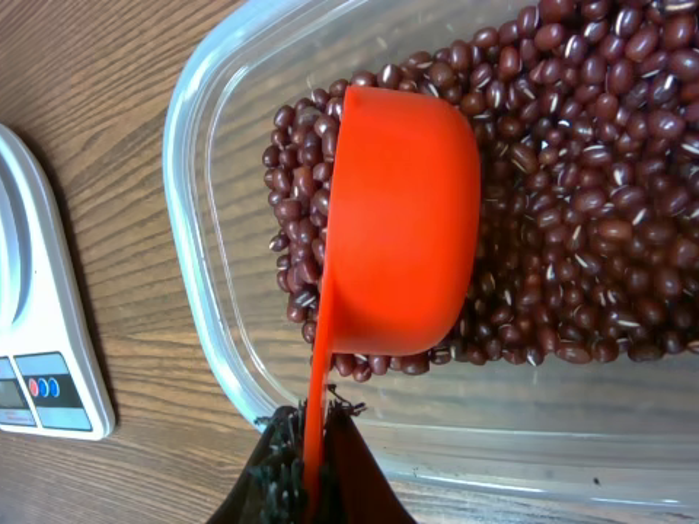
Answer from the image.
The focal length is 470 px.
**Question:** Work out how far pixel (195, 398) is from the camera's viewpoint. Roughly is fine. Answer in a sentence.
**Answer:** I'd estimate 25 cm.

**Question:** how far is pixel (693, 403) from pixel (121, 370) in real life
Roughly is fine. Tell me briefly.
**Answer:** Around 28 cm, point to point.

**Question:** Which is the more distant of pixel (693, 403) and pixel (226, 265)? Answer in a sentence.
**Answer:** Pixel (226, 265) is further away.

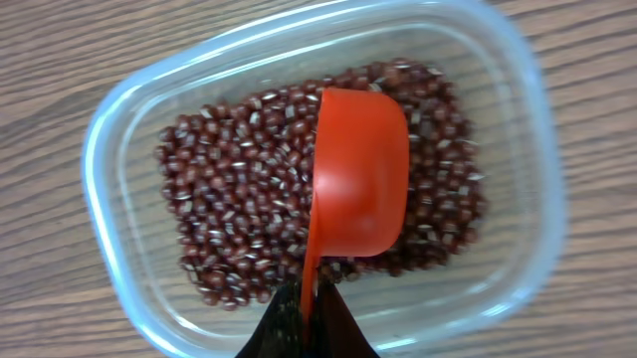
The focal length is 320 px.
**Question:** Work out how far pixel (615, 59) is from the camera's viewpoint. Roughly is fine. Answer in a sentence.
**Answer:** I'd estimate 16 cm.

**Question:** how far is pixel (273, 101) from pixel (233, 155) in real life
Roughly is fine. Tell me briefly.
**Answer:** Around 3 cm, point to point.

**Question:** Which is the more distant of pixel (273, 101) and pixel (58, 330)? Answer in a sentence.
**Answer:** Pixel (58, 330) is further away.

